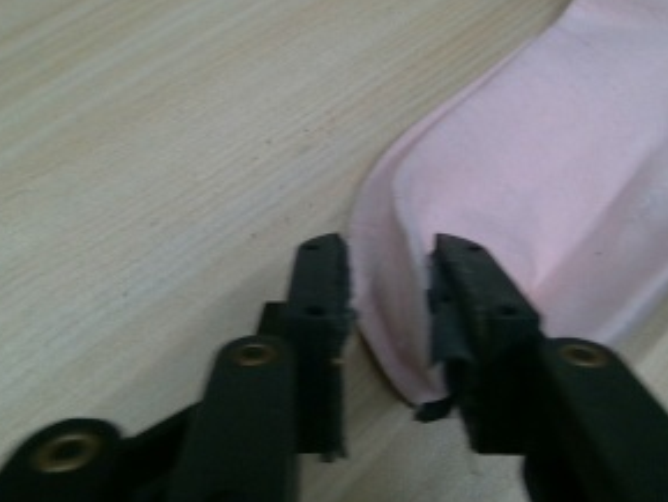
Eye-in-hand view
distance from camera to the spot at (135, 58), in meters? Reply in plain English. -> Along the camera's viewing axis, the spot at (135, 58) is 0.15 meters out.
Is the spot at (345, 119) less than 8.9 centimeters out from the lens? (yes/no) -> No
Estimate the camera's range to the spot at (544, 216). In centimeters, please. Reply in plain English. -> The range from the camera to the spot at (544, 216) is 12 centimeters.
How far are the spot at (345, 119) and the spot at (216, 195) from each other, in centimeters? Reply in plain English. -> The distance of the spot at (345, 119) from the spot at (216, 195) is about 4 centimeters.
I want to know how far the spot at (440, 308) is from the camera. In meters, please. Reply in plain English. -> From the viewpoint of this photo, the spot at (440, 308) is 0.09 meters away.
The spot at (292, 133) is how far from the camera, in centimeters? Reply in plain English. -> In camera coordinates, the spot at (292, 133) has a depth of 14 centimeters.
